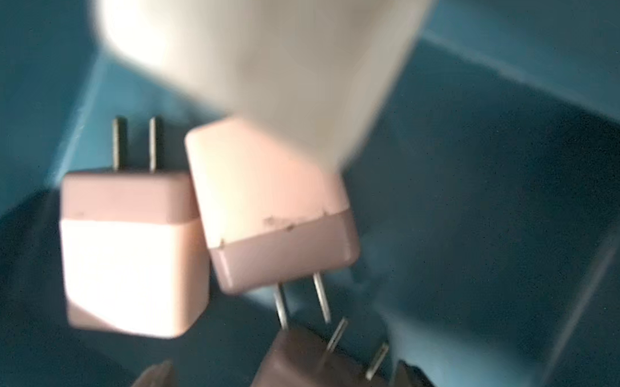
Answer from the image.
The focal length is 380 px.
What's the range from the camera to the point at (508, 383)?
0.130 m

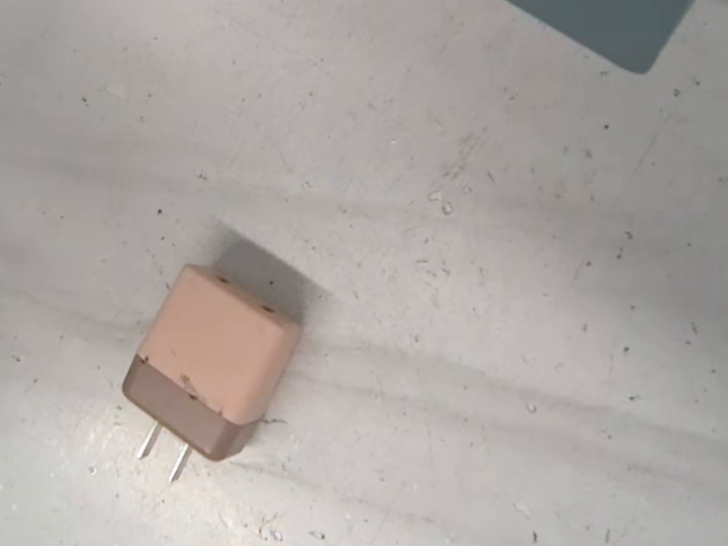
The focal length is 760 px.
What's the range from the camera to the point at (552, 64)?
0.242 m

